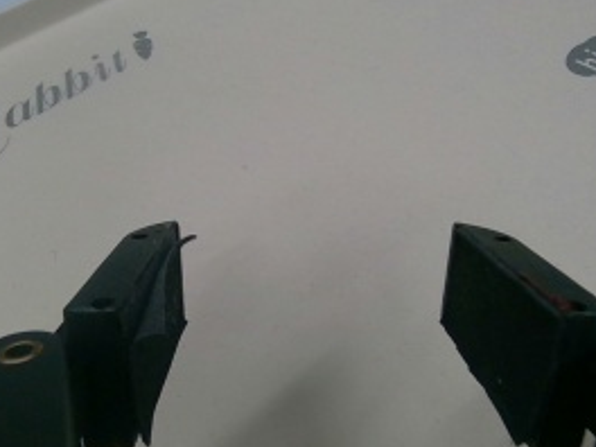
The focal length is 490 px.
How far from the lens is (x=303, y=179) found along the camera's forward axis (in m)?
0.176

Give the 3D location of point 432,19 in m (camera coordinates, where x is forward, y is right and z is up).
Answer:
(0.225, 0.060, 0.092)

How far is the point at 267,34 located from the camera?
0.219 meters

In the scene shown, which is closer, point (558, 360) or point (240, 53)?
point (558, 360)

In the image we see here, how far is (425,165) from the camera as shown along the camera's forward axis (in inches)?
7.08

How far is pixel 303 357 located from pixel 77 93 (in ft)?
0.472

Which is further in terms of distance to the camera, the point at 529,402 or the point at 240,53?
the point at 240,53

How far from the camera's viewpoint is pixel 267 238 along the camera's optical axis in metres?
0.163

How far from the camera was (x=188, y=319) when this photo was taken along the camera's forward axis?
0.147 metres

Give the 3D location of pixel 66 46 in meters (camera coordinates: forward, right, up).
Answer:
(0.216, -0.104, 0.080)

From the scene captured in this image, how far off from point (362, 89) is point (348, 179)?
0.153 feet

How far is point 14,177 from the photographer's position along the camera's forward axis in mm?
176

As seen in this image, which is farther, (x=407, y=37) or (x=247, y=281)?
(x=407, y=37)

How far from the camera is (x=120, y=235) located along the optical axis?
163 mm

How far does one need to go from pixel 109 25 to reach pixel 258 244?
0.453 ft

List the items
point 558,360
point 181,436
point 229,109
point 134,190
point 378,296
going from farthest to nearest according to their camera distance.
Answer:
1. point 229,109
2. point 134,190
3. point 378,296
4. point 181,436
5. point 558,360

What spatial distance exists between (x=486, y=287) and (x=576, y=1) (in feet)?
0.669

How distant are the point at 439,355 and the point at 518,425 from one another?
0.204ft

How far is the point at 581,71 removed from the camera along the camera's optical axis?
20.6 centimetres

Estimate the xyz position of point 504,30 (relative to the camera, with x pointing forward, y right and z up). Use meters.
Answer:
(0.221, 0.090, 0.084)

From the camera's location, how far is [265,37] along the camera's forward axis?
21.9 centimetres

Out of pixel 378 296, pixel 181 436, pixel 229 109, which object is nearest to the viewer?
pixel 181 436
